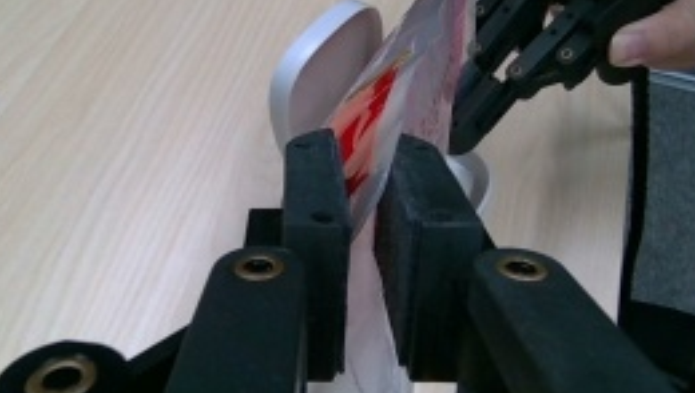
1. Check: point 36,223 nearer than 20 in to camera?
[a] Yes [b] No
a
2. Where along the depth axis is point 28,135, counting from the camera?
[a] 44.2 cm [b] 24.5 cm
a
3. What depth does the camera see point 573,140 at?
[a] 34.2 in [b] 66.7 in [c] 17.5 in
c
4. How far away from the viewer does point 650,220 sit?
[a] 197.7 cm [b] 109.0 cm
b
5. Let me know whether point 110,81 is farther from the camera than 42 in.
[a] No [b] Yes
a
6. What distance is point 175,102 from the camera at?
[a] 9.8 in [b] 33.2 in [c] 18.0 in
c
